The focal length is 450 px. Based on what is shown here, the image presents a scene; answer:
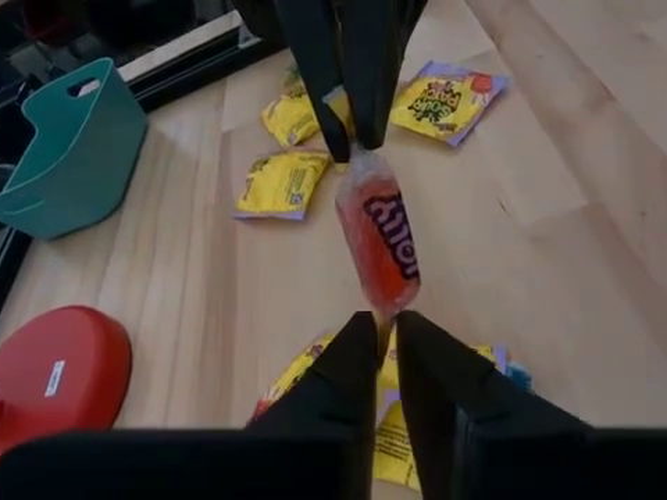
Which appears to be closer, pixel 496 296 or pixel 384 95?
pixel 384 95

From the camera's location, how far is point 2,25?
2.949 metres

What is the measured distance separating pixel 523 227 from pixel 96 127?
412mm

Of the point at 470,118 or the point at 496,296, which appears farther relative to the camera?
the point at 470,118

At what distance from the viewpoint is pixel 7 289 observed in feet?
1.524

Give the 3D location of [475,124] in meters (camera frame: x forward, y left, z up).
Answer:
(0.343, -0.109, 0.096)

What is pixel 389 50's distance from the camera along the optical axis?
0.338 ft

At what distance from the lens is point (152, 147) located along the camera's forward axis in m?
0.524

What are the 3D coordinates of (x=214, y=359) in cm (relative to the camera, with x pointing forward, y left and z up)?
(31.1, 8.2, -7.5)

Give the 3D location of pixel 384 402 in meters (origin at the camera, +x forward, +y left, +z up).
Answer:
(0.231, -0.026, -0.078)

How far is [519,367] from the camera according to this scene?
0.223 metres

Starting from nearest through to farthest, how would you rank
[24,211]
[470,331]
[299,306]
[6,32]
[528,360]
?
1. [528,360]
2. [470,331]
3. [299,306]
4. [24,211]
5. [6,32]

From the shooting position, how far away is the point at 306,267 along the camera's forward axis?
326 mm

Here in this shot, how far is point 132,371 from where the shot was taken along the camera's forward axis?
33.4 cm

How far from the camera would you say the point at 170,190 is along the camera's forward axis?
455mm

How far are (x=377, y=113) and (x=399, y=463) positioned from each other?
0.178 meters

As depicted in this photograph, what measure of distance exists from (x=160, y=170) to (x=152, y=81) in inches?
7.12

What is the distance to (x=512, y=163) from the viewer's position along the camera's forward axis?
308 mm

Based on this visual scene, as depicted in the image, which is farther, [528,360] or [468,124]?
[468,124]

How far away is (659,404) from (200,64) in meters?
0.561

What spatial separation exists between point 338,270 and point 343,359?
23.6cm

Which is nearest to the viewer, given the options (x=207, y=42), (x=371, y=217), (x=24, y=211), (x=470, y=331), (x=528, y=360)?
(x=371, y=217)

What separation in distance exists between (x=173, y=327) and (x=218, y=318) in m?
0.042
